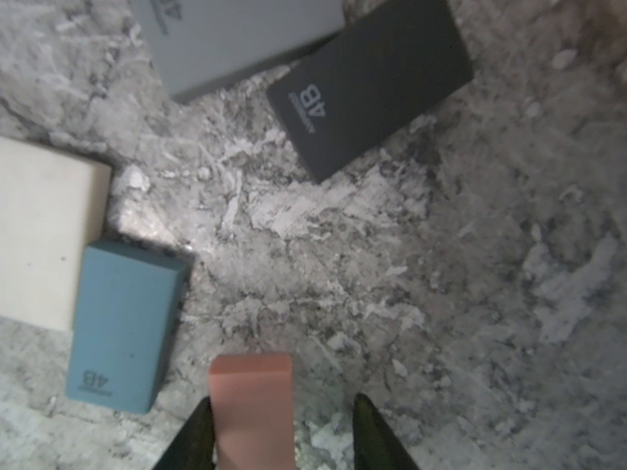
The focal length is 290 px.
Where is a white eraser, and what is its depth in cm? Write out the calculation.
Pixel: (45, 187)
Opposite edges: (23, 321), (52, 149)
Size in pixels = √((52 − 23)² + (321 − 149)²) = 174 px
True size ≈ 4.5 cm
Depth = focal length × true size ÷ size in pixels = 290 × 4.5 ÷ 174 = 7.5 cm
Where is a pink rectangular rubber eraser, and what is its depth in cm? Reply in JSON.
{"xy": [249, 380], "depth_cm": 8.5}
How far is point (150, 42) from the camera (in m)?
0.067
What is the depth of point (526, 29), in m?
0.077
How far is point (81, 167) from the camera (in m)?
0.073
